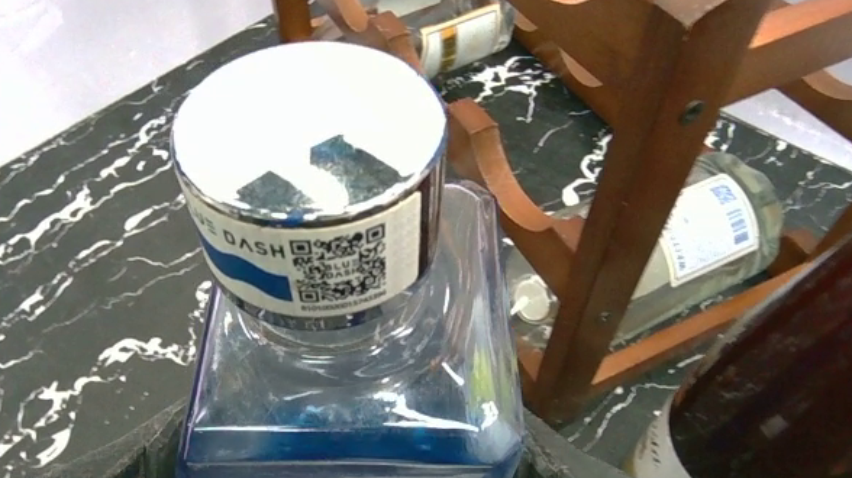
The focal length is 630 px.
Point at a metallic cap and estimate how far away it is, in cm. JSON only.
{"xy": [309, 133], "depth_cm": 7.4}
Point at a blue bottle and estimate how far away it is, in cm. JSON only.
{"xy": [351, 445], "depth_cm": 9.0}
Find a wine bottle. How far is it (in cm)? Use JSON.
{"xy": [796, 409], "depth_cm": 20.9}
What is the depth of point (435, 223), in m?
0.081
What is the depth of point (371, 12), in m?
0.524
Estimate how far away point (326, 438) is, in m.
0.090
